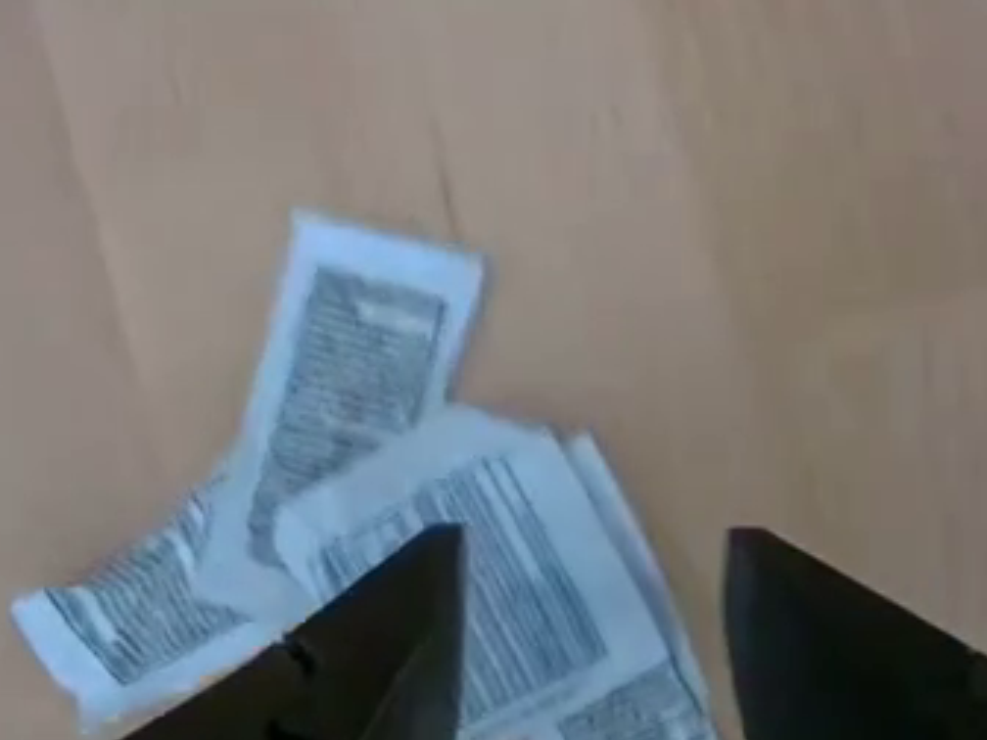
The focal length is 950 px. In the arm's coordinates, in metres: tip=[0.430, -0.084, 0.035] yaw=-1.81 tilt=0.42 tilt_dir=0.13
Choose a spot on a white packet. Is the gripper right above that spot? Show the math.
White packet: at (380, 292)
Spot straight below the gripper: (605, 546)
Error right in the image ≈ -0.034 m
Error up in the image ≈ 0.039 m
Image right, in the arm's axes = (cos(yaw), sin(yaw)) = (cos(-1.81), sin(-1.81)) = (-0.237, -0.972)
Image up, in the arm's axes = (-sin(yaw), cos(yaw)) = (0.972, -0.237)
Move = error right × image right + error up × image up = -0.034 × (-0.237, -0.972) + 0.039 × (0.972, -0.237) = (0.046, 0.024) m
Goal = tip + move = (0.430, -0.084) + (0.046, 0.024) = (0.476, -0.060) m
Length of the move = √(0.046² + 0.024²) = 0.052 m
Lined up (within 0.02 m)? 0.052 ≥ 0.02, so no
